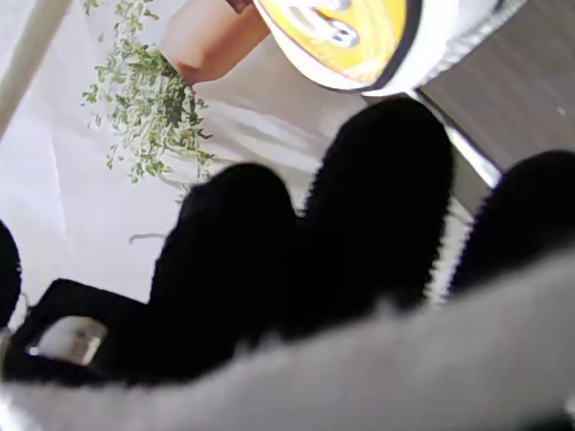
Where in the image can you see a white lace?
(278, 393)

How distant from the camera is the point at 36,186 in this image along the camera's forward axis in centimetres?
51.4

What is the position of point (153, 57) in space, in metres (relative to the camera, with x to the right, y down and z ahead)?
(-0.130, -0.154, 0.498)

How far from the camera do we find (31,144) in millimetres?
517

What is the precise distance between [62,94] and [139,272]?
8.06 inches

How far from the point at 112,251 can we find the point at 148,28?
0.729 feet

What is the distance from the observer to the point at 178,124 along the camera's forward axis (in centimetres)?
49.4

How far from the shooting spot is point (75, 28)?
514mm

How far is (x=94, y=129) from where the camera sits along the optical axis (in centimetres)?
50.7

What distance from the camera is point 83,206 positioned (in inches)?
19.89

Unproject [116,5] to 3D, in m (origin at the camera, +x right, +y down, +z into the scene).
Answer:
(-0.170, -0.212, 0.506)

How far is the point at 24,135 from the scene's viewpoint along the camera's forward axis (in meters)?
0.520

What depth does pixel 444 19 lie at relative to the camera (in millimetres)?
123

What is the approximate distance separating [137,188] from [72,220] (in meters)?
0.080

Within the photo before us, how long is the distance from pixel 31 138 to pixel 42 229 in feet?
0.329
